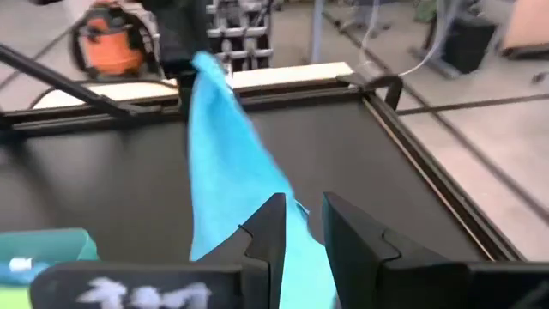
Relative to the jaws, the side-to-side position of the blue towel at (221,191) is 5.5 centimetres to the left.
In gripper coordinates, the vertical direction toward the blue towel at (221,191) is down.
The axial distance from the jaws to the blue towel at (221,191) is 11.1 centimetres.
